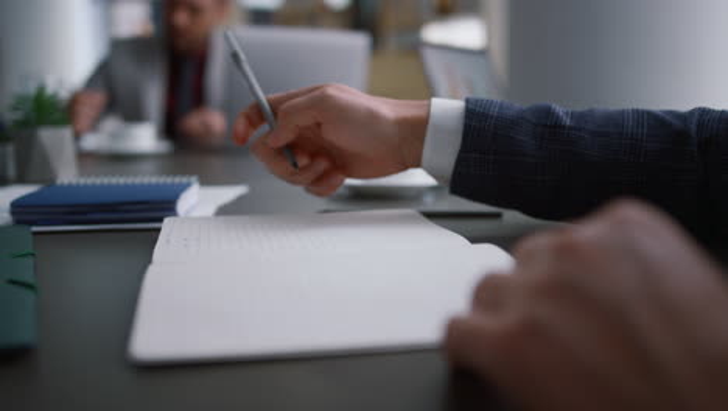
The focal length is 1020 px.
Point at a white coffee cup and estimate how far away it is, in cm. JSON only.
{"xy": [134, 136], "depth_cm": 167.3}
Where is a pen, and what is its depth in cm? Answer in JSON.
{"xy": [255, 89], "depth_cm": 95.4}
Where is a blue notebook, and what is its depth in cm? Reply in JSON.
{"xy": [108, 201], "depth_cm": 91.7}
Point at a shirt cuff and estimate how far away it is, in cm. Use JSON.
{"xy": [444, 137], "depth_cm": 89.8}
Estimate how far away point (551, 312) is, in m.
0.520
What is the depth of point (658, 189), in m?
0.861
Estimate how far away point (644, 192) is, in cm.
86.3
